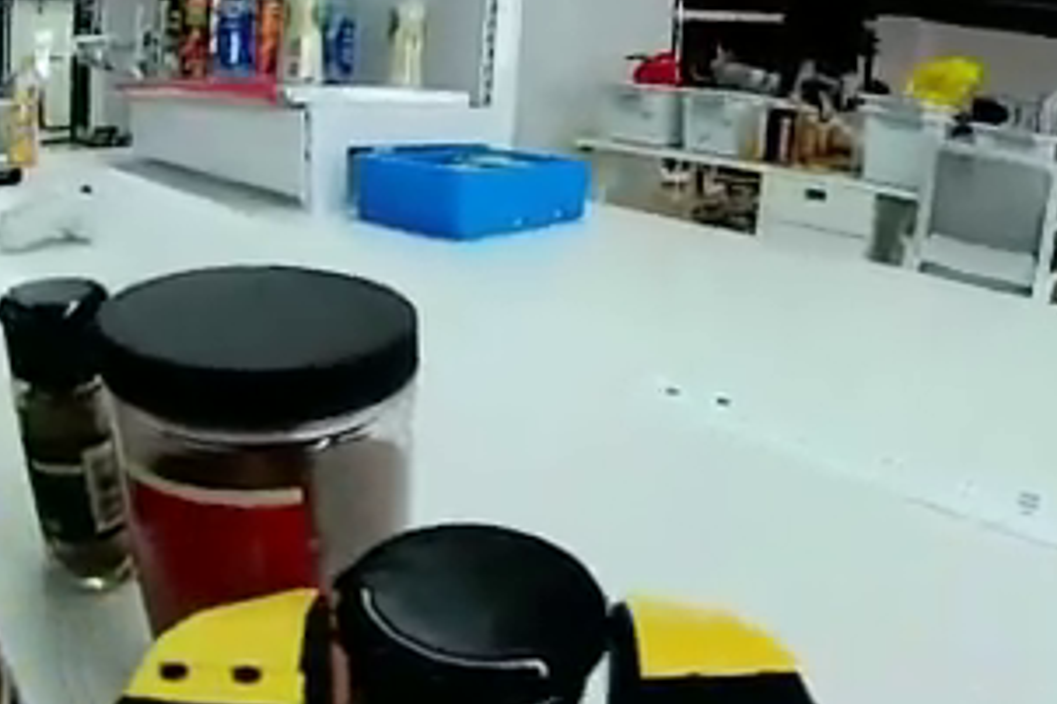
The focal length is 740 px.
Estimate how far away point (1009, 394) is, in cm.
44.4
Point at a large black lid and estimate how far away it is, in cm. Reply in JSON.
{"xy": [208, 348], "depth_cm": 15.6}
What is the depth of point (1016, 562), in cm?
24.9
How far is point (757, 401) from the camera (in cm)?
43.9
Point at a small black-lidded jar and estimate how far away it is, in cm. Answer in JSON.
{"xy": [43, 316], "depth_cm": 20.7}
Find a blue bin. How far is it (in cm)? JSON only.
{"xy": [425, 190], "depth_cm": 87.8}
